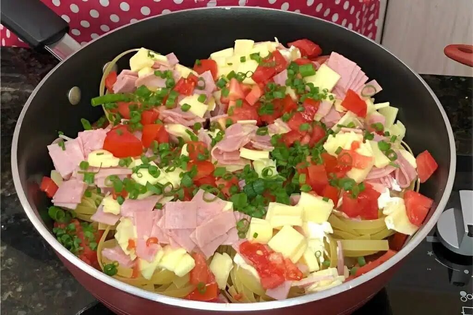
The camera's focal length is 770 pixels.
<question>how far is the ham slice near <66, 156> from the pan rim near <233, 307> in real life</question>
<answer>18.3 centimetres</answer>
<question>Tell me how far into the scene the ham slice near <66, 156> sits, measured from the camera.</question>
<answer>54.0 centimetres</answer>
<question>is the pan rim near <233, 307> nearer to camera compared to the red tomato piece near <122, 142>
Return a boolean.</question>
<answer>true</answer>
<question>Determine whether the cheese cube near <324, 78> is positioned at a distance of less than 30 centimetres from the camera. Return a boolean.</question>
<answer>false</answer>
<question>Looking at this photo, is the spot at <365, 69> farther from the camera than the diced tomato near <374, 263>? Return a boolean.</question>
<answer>true</answer>
